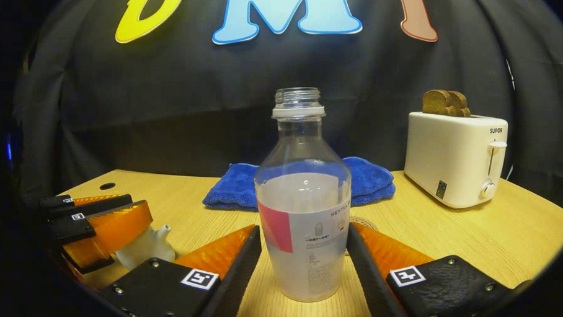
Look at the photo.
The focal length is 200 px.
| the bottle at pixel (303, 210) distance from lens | 10 cm. |
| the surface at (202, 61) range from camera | 39 cm. |
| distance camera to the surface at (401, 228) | 22 cm. |
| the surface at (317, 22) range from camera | 34 cm. |
